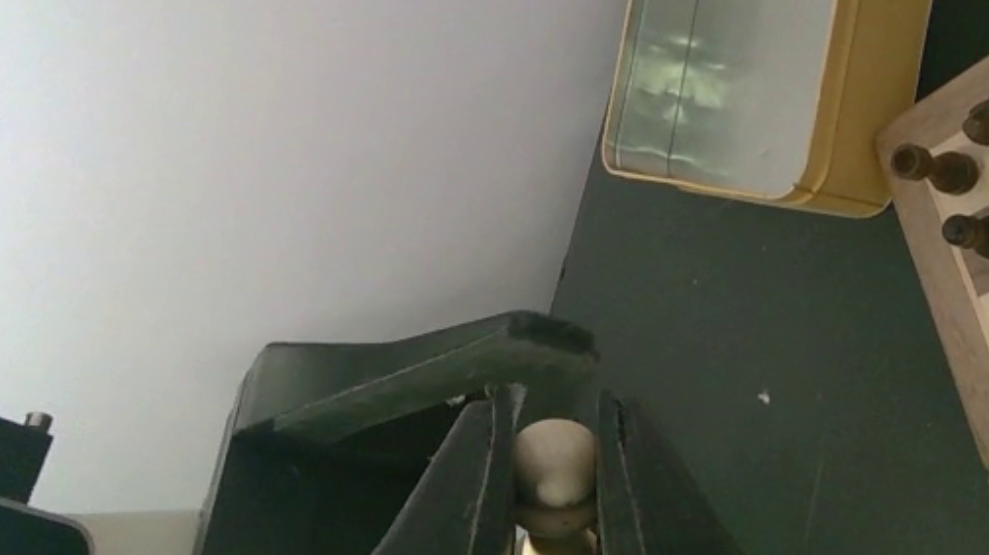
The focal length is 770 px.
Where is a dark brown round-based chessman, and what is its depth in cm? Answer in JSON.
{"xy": [952, 173], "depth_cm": 29.0}
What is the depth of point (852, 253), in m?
0.37
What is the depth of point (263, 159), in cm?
60.0
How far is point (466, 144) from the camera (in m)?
0.66
